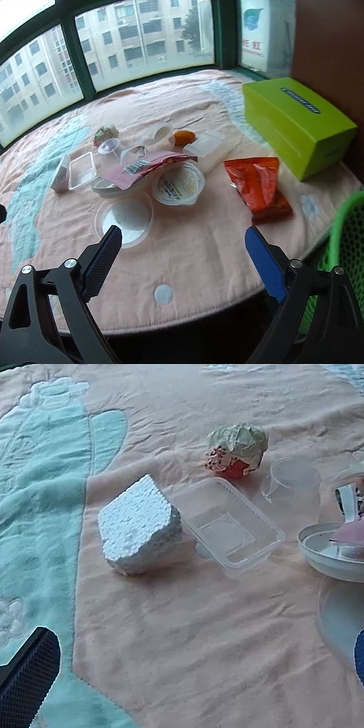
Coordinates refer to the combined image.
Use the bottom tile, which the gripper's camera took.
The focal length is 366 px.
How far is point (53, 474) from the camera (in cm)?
34.0
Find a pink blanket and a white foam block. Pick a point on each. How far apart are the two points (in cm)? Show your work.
Pink blanket: at (205, 687), depth ≈ 21.8 cm
White foam block: at (138, 529), depth ≈ 26.2 cm
Gap in the image plane ≈ 11.2 cm
Depth gap = 26.2 - 21.8 = 4.4 cm
Straight-line distance = √(gap in the image plane² + depth gap²) = √(11.2² + 4.4²) = 12.0 cm
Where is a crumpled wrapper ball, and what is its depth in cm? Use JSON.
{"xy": [238, 448], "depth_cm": 30.9}
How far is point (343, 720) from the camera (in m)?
0.203
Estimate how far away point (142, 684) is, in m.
0.216
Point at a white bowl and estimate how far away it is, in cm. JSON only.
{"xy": [350, 553], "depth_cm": 24.2}
